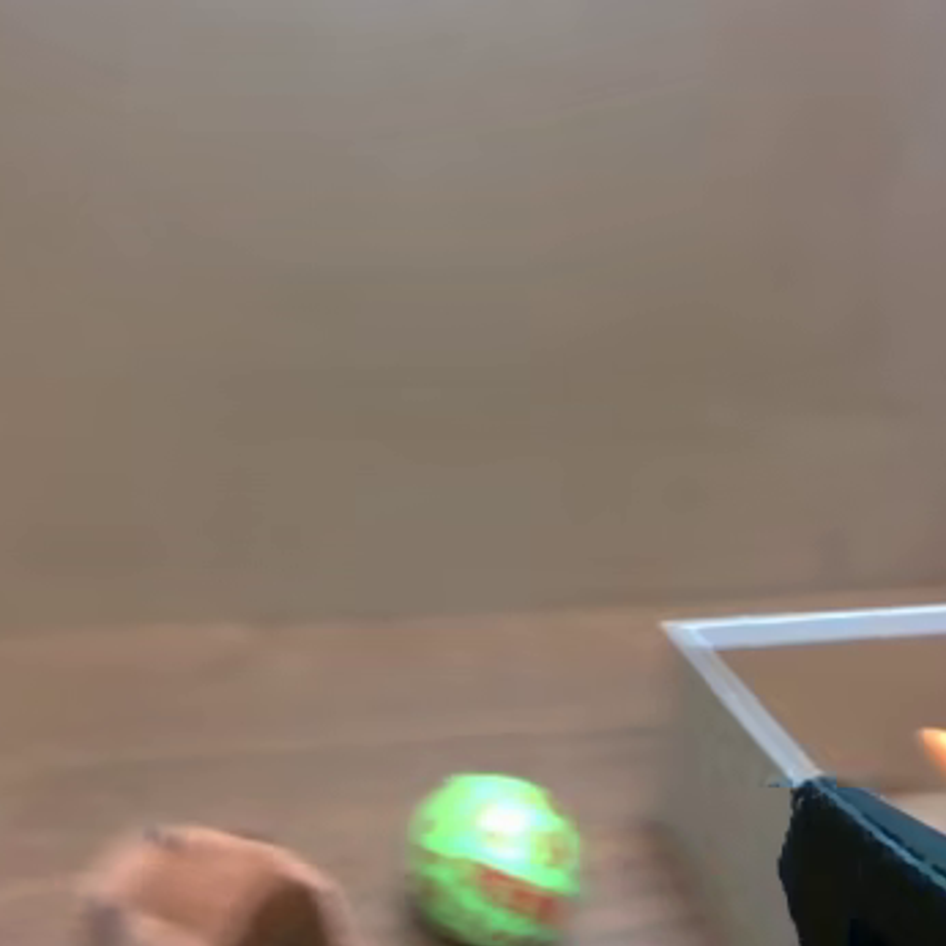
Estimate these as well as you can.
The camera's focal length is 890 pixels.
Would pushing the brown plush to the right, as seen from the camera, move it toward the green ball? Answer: yes
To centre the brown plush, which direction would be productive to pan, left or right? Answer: left
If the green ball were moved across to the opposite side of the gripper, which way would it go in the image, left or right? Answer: left
